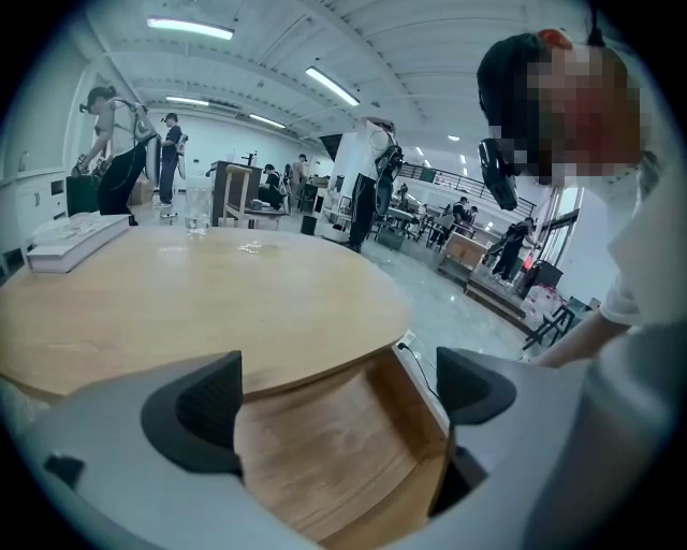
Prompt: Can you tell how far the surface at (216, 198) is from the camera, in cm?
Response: The surface at (216, 198) sits about 126.1 cm away.

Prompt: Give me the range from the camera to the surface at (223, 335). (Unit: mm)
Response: Its depth is about 150 mm.

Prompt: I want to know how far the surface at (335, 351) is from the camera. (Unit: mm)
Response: About 183 mm.

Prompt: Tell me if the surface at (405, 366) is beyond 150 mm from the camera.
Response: yep

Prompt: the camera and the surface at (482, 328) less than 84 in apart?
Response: yep

